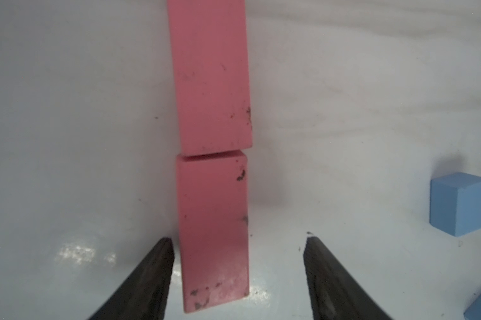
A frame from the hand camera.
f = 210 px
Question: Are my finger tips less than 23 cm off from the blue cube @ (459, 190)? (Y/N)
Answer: Y

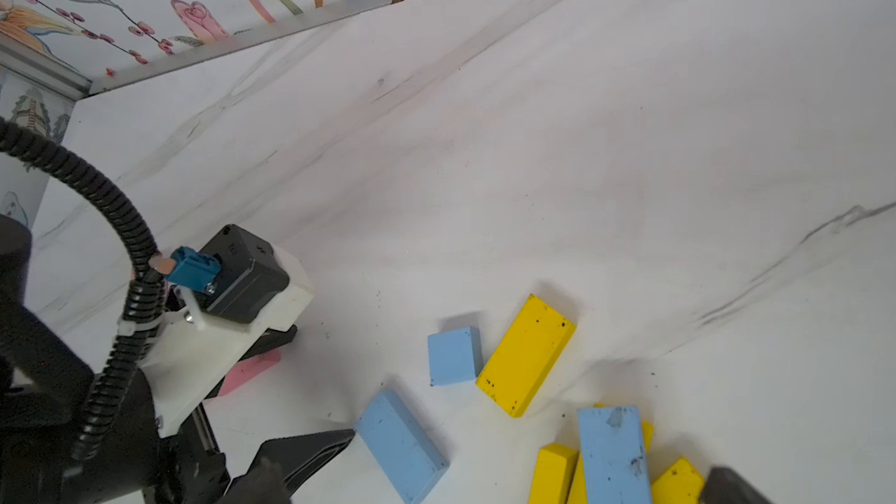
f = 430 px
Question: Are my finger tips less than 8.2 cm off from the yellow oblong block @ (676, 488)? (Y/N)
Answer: N

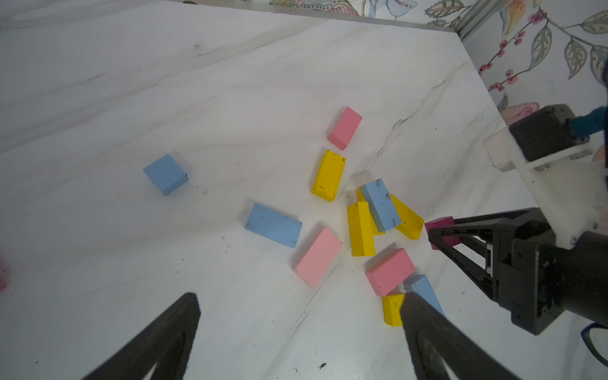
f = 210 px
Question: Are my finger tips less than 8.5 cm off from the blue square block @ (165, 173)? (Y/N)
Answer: N

